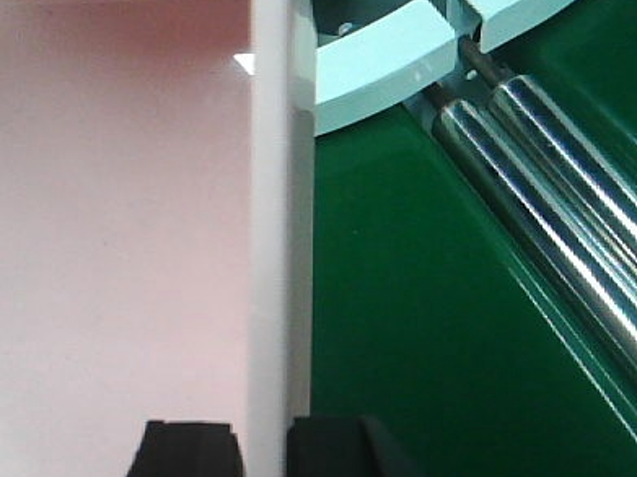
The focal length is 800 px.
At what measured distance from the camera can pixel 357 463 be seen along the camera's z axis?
0.320 feet

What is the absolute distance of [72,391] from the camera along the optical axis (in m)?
0.195

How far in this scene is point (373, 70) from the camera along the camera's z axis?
493 mm

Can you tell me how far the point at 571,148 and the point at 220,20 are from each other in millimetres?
308

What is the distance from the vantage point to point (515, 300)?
0.448 metres

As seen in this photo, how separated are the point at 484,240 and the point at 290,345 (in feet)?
1.233

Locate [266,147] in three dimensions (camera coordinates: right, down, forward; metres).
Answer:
(-0.007, -0.013, 0.112)

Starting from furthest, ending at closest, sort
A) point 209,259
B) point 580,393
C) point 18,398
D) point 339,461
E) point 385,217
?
point 385,217
point 580,393
point 209,259
point 18,398
point 339,461

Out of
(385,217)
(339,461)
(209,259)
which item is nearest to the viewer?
(339,461)

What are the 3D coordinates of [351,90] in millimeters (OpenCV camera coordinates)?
(19, -88, 488)

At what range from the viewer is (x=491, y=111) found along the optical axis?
1.699 feet

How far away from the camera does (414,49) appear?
49.9 cm

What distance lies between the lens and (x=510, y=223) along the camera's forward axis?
475 mm

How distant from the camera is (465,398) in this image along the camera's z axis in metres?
0.423

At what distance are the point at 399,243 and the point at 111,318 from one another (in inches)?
11.44

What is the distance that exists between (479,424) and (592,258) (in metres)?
0.115

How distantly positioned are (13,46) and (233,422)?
12.3 centimetres

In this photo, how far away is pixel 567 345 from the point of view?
0.432 metres

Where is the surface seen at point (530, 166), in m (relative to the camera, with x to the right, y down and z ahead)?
(0.125, -0.042, 0.493)

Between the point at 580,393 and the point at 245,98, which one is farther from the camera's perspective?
the point at 580,393

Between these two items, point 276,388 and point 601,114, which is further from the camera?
point 601,114

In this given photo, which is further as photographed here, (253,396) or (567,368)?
(567,368)

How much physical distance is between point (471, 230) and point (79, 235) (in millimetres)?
307
